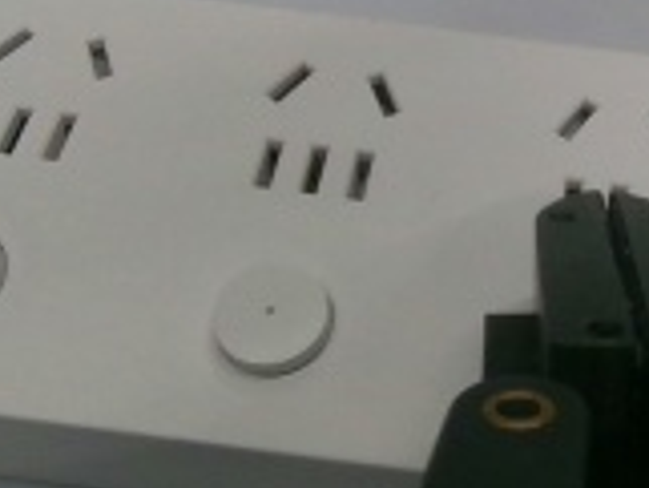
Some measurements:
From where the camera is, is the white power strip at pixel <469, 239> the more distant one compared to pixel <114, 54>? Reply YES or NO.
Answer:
NO.
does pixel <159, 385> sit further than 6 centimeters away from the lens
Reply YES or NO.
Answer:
YES.
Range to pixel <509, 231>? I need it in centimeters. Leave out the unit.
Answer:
11.5
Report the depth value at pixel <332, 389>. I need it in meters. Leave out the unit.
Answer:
0.107
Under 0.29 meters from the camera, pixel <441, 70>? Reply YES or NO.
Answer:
YES.
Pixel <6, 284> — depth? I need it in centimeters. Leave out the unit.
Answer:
12.0
